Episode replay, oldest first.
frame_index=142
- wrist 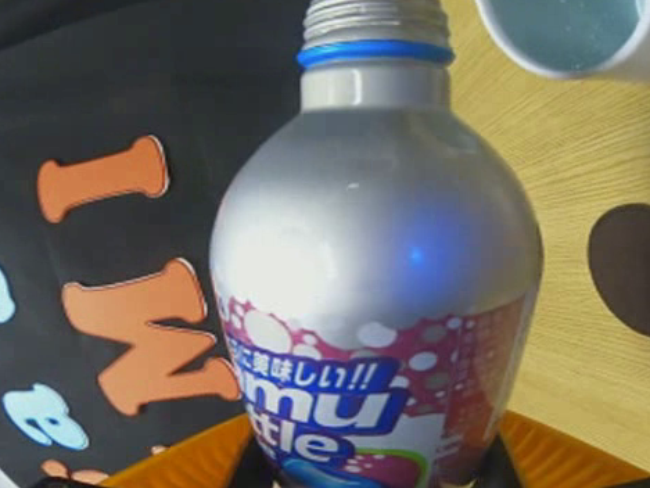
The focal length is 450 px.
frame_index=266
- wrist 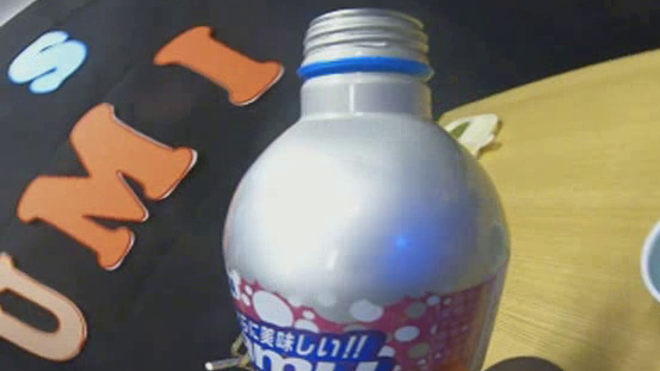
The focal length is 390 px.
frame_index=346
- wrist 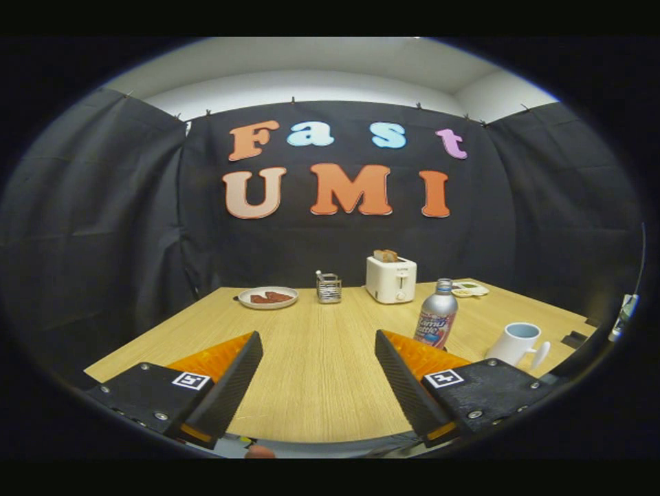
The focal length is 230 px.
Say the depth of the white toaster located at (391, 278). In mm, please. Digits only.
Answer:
661
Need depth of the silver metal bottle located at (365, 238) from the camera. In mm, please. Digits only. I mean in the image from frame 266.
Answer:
69
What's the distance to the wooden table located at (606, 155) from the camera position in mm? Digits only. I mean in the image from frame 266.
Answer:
265
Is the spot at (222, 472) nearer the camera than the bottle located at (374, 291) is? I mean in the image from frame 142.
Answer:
No.
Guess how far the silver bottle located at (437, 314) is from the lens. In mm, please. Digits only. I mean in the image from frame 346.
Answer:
323
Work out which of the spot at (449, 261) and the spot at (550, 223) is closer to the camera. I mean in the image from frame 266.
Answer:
spot at (449, 261)
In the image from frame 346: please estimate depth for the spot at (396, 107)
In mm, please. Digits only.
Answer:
873
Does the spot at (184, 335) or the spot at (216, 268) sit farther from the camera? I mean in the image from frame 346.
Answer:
spot at (216, 268)
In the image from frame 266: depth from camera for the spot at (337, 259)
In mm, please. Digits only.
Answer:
69
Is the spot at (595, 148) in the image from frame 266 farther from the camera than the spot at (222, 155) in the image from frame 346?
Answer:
No.
